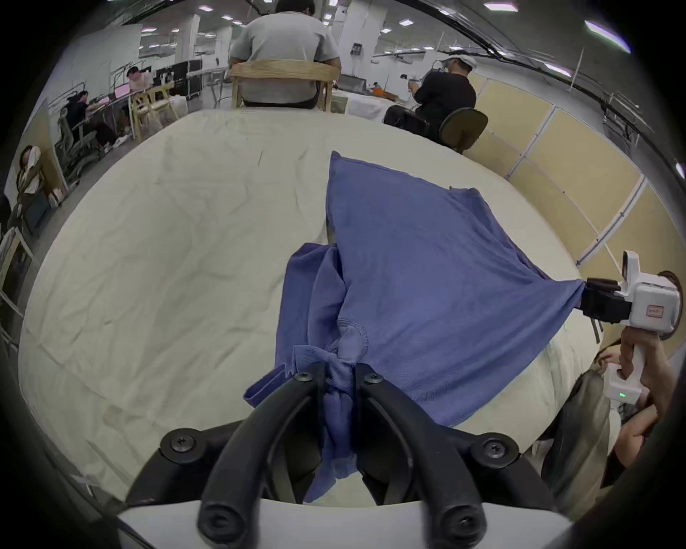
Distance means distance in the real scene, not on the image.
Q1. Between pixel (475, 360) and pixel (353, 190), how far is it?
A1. About 29.2 cm.

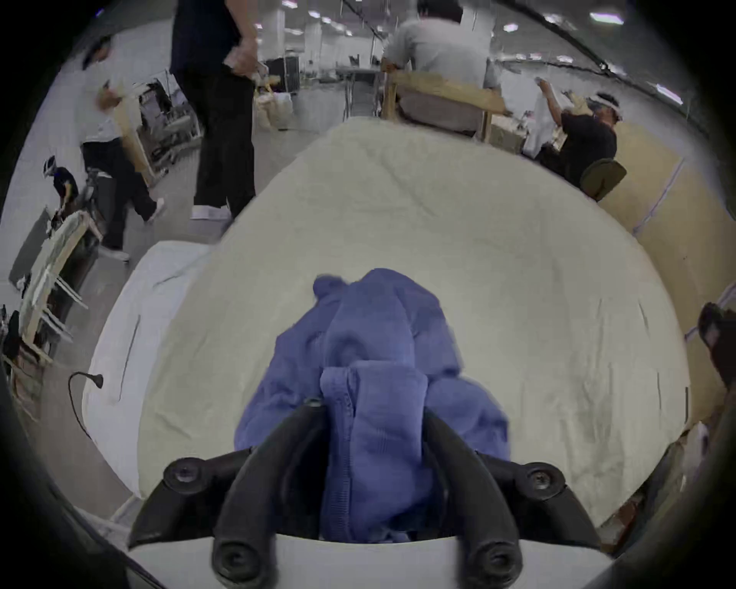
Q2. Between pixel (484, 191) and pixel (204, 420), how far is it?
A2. About 60.7 cm.

